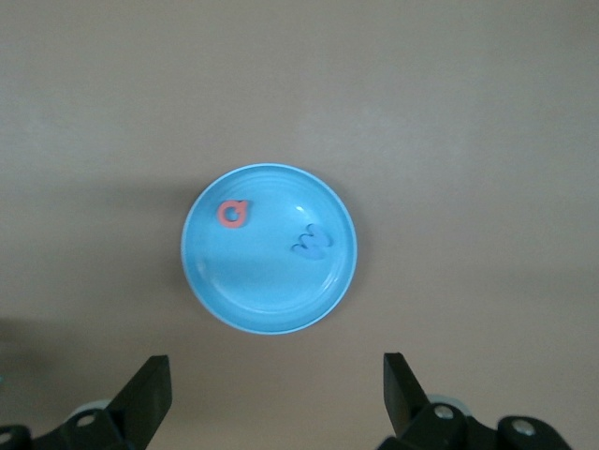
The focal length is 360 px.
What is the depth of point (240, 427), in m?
0.468
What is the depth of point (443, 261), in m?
0.433
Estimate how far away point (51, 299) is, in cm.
44.5
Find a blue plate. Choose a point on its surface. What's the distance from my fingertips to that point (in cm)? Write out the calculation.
Where the fingertips would meet: at (277, 358), depth ~ 16.4 cm
Blue plate: at (269, 246), depth ~ 42.7 cm
Ahead = object depth - fingertip depth = 42.7 - 16.4 = 26.3 cm
Right of the fingertips ~ -2.7 cm
Down from the fingertips ~ -3.7 cm
Straight-line distance = sqrt(ahead**2 + right**2 + down**2) = sqrt(26.3**2 + (-2.7)**2 + (-3.7)**2) = 26.7 cm
